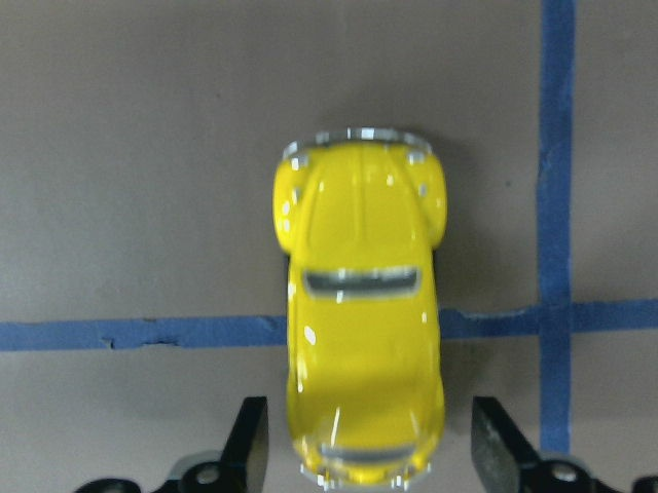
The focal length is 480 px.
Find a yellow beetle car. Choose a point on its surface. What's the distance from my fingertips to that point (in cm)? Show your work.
Where the fingertips would meet: pixel (368, 419), depth ≈ 16.0 cm
Yellow beetle car: pixel (360, 192), depth ≈ 13.0 cm
Forward = object depth - fingertip depth = 13.0 - 16.0 = -3.0 cm
Right of the fingertips ≈ -0.5 cm
Down from the fingertips ≈ -7.3 cm
Distance = sqrt(forward^2 + right^2 + down^2) = sqrt((-3.0)^2 + (-0.5)^2 + (-7.3)^2) = 7.9 cm
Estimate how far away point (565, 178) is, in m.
0.152
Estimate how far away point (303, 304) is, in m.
0.131
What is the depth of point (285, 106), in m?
0.152
